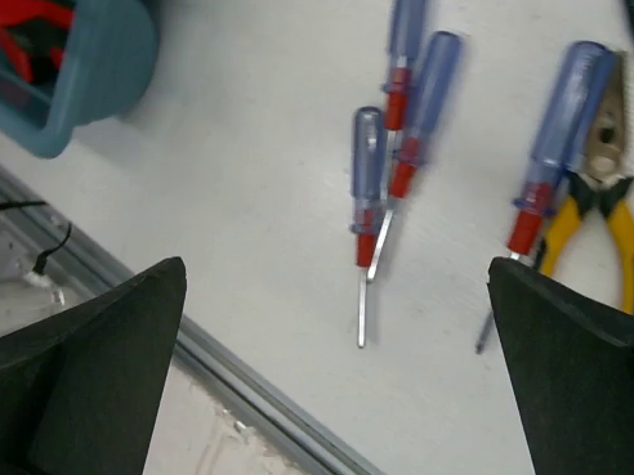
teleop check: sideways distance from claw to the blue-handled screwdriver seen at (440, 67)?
Right 61 mm
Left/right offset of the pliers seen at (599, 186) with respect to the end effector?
Right 141 mm
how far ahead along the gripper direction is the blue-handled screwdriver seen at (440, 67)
About 170 mm
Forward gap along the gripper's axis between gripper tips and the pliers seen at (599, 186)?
About 99 mm
